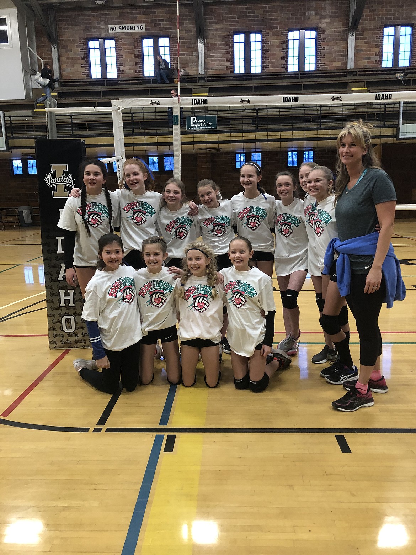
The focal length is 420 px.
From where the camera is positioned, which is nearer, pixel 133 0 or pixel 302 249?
pixel 302 249

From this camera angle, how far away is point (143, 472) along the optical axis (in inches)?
78.5

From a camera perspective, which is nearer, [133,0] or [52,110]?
[52,110]

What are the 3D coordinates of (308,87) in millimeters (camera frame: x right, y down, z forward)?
(3195, -6066, 13336)

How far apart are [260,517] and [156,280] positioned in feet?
5.31

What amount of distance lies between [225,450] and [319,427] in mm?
576

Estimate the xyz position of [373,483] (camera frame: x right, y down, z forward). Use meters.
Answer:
(0.75, 0.93, 1.88)

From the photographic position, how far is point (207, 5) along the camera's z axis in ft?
45.1

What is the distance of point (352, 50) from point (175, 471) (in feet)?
49.9

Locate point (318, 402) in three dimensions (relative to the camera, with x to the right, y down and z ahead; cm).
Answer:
(70, 79, 263)

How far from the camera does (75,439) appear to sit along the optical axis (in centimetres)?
230

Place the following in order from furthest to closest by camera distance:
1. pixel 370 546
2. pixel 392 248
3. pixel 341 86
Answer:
pixel 341 86, pixel 392 248, pixel 370 546

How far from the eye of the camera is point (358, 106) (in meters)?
12.0

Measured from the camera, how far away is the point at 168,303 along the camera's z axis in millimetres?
2879

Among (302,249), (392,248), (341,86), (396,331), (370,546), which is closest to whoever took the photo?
(370,546)

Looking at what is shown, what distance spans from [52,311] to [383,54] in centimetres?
1459

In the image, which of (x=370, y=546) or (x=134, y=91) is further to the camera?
(x=134, y=91)

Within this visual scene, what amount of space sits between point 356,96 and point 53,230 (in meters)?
3.48

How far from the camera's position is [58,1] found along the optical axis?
13.6 meters

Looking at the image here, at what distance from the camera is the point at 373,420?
240 cm

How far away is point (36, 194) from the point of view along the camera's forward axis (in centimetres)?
1479

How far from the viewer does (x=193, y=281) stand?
112 inches

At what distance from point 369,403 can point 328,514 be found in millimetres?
987
